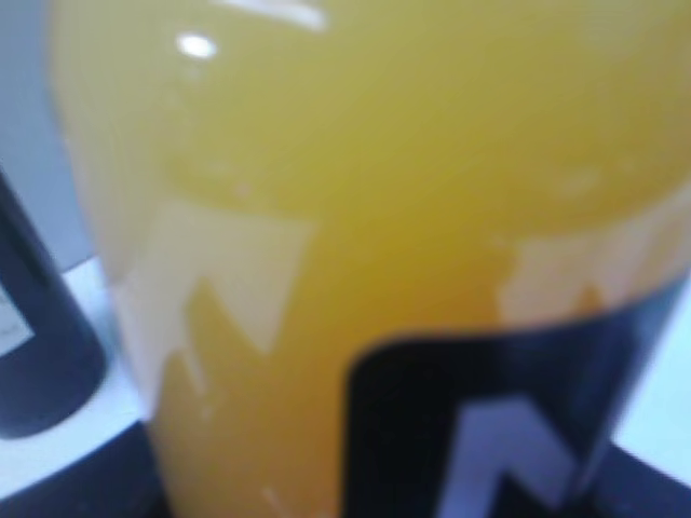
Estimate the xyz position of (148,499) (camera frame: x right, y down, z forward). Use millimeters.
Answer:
(-25, 31, 66)

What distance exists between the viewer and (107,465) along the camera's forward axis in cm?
7.3

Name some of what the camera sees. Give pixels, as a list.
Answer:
- NFC orange juice [356,260]
- dark wine bottle [38,357]

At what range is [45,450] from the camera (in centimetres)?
20.6

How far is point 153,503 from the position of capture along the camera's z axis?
6.7 centimetres

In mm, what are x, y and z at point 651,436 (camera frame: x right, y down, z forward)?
(96, 61, 169)

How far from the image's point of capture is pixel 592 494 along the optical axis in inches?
2.61

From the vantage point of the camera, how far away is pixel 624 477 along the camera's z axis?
0.070 m

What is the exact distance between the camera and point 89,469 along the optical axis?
0.237 feet

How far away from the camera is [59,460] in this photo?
0.202m

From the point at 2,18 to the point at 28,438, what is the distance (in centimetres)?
17.2

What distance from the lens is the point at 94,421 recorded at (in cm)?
21.4
